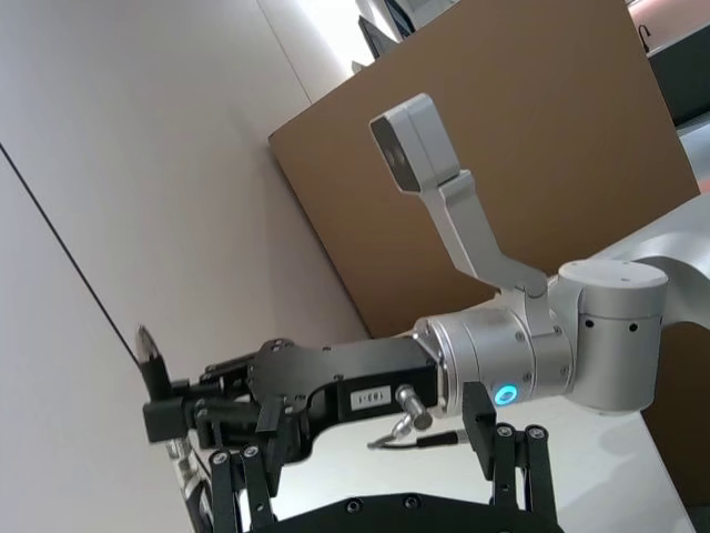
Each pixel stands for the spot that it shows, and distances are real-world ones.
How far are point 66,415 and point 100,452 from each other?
56 millimetres

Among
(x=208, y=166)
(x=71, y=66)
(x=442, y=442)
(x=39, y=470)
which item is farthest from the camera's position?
(x=208, y=166)

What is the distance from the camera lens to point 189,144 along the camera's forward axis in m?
0.794

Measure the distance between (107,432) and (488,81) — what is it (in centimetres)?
79.3

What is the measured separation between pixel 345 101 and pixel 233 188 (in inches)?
11.30

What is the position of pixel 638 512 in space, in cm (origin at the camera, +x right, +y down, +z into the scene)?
(21.2, 19.0, 32.6)

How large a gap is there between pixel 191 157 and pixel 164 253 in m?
0.217

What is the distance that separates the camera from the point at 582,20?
0.710 meters

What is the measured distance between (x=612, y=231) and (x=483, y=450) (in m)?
0.772

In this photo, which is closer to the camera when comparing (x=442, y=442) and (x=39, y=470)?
(x=442, y=442)

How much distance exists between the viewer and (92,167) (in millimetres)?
604

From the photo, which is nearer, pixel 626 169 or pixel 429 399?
pixel 429 399

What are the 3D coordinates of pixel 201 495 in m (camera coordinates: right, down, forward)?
(-0.085, 0.129, 0.237)

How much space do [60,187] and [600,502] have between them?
676mm

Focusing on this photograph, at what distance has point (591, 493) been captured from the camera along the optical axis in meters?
0.360

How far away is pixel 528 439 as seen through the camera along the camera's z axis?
15.3cm

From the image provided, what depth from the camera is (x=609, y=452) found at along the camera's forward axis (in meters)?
0.394

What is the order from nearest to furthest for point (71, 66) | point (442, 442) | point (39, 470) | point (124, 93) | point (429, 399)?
1. point (429, 399)
2. point (442, 442)
3. point (39, 470)
4. point (71, 66)
5. point (124, 93)

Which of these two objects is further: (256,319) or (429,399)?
(256,319)

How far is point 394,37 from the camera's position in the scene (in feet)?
7.911

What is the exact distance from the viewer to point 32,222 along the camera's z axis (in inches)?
20.11

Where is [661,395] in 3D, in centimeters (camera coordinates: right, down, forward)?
(60.5, 26.9, 85.8)

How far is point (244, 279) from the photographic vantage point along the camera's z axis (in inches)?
31.08
